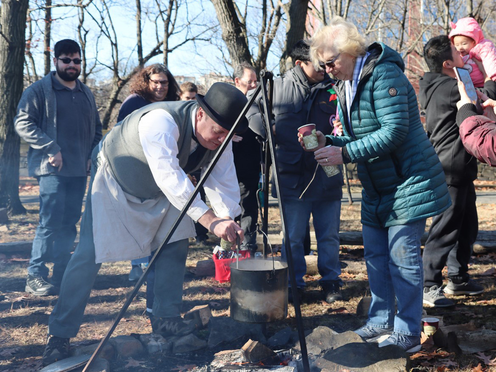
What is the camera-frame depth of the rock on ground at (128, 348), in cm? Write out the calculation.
Edges: (113, 347), (143, 347)
Actual span across the line of sight ≈ 19.7 cm
Apparent span = 143 − 113 = 30 px
Focal length ≈ 480 px
Distance from the camera = focal length × actual span ÷ apparent span = 480 × 19.7 ÷ 30 = 315.2 cm
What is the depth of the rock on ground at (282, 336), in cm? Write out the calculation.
Edges: (268, 346), (295, 331)
Actual span across the line of sight ≈ 20.8 cm
Apparent span = √((295 − 268)² + (346 − 331)²) = 31 px
Distance from the camera = focal length × actual span ÷ apparent span = 480 × 20.8 ÷ 31 = 322.1 cm
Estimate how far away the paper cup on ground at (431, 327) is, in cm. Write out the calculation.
Edges: (429, 317), (429, 336)
Actual span across the line of sight ≈ 13.5 cm
Apparent span = 336 − 317 = 19 px
Distance from the camera = focal length × actual span ÷ apparent span = 480 × 13.5 ÷ 19 = 341.1 cm
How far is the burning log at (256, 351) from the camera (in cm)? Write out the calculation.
Edges: (242, 352), (274, 352)
Actual span across the line of sight ≈ 19.6 cm
Apparent span = 274 − 242 = 32 px
Distance from the camera = focal length × actual span ÷ apparent span = 480 × 19.6 ÷ 32 = 294.0 cm
